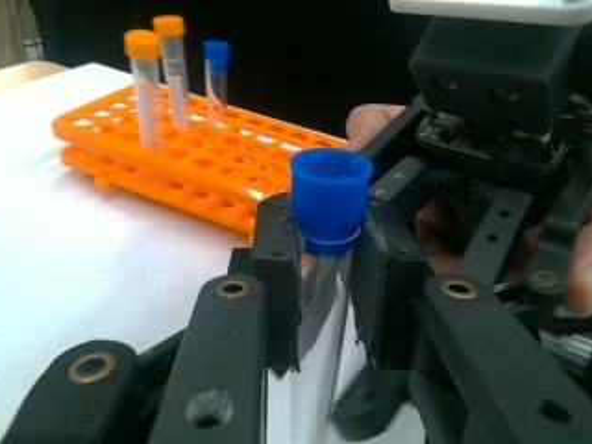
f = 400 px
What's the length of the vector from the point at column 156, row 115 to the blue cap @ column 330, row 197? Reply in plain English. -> Taking depth into account, the point at column 156, row 115 and the blue cap @ column 330, row 197 are 23.0 cm apart.
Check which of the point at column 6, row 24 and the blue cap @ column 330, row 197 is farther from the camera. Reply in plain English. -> Of the point at column 6, row 24 and the blue cap @ column 330, row 197, the more remote from the camera is the point at column 6, row 24.
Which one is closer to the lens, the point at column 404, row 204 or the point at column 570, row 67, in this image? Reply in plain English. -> In the depth comparison of the point at column 404, row 204 and the point at column 570, row 67, the closer one is the point at column 570, row 67.
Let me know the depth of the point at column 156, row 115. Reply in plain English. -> The distance from the camera to the point at column 156, row 115 is 28.1 cm.
